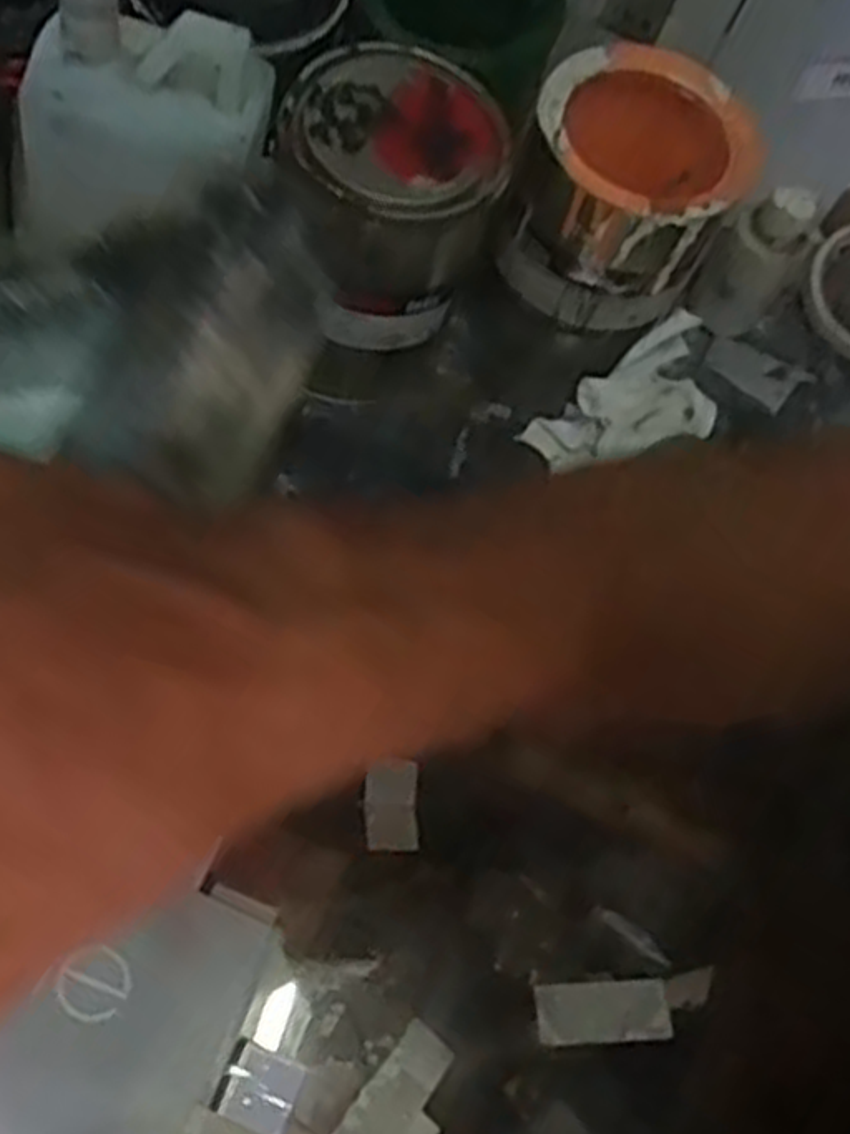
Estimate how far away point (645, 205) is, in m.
0.557
